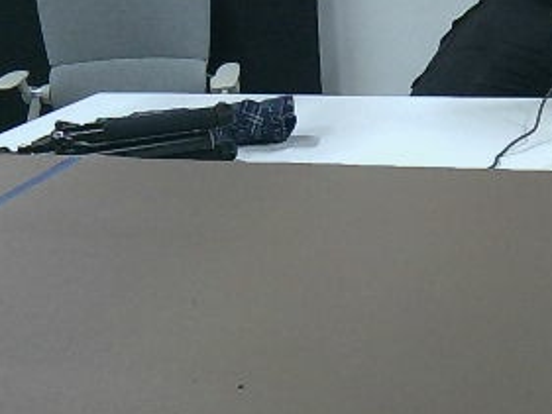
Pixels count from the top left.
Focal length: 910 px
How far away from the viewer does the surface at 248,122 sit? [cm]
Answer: 111.9 centimeters
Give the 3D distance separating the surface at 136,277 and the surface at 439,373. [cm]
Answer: 19.5 centimeters
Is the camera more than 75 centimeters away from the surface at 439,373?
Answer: no
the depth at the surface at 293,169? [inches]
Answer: 26.6 inches
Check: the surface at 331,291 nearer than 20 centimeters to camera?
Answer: no
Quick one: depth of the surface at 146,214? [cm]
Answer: 60.3 centimeters
